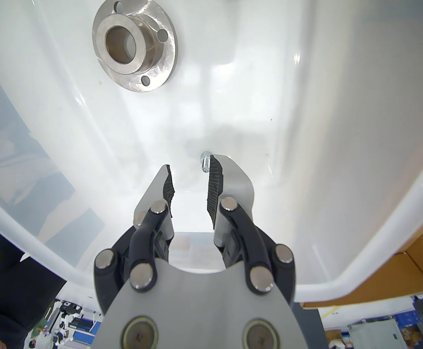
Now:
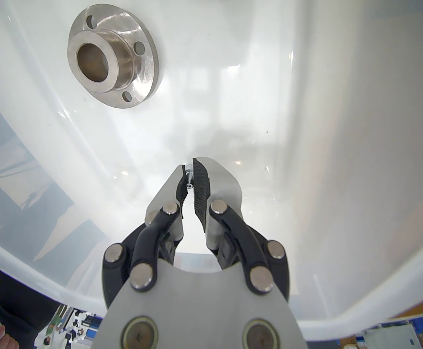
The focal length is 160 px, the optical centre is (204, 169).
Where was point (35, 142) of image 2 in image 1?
[42, 126]
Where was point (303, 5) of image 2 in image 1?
[308, 8]
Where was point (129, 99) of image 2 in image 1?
[147, 84]
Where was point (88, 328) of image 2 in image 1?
[75, 330]
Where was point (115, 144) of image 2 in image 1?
[127, 129]
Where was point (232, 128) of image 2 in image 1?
[241, 114]
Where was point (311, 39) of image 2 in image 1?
[313, 37]
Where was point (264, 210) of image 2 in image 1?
[264, 195]
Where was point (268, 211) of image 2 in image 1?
[267, 196]
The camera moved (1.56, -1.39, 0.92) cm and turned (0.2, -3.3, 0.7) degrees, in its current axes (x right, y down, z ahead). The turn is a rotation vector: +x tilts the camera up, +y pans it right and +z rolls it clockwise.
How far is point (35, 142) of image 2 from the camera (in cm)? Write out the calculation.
In image 1: (42, 126)
Lens distortion: too large to triangulate
Depth ≈ 15.3 cm
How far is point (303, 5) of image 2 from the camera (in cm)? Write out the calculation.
In image 1: (308, 8)
Lens distortion: too large to triangulate
Depth ≈ 7.1 cm
